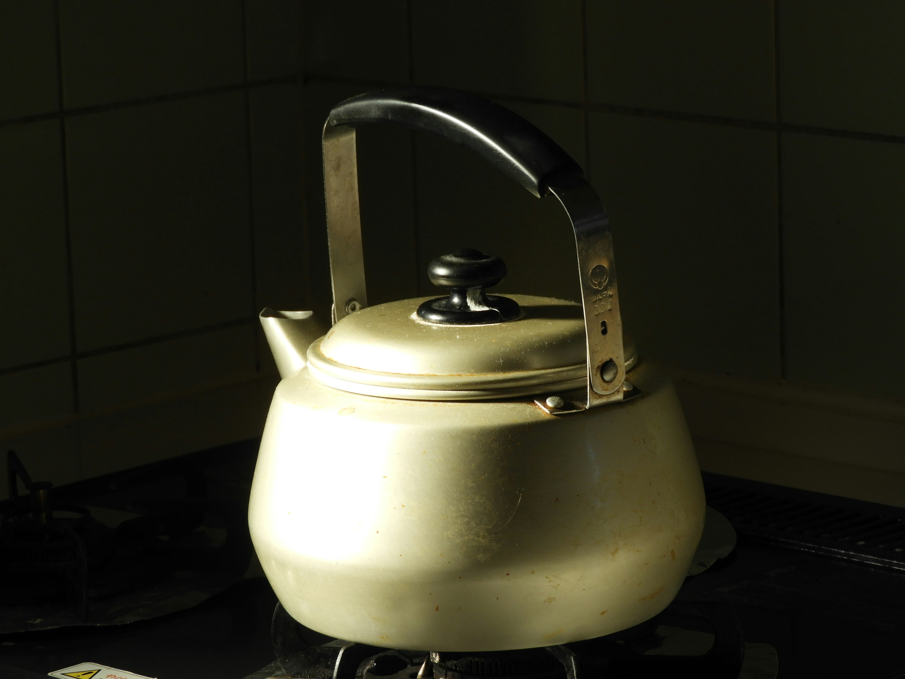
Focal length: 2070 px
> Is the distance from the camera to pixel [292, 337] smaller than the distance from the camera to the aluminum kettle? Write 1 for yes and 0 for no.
0
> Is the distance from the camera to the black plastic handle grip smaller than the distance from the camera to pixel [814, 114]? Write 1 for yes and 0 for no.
1
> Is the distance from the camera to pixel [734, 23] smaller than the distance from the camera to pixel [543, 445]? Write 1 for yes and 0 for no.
0
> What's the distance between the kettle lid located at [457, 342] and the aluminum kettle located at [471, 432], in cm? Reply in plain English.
I'd say 5.3 cm.
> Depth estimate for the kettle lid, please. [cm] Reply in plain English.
Its depth is about 99.1 cm.
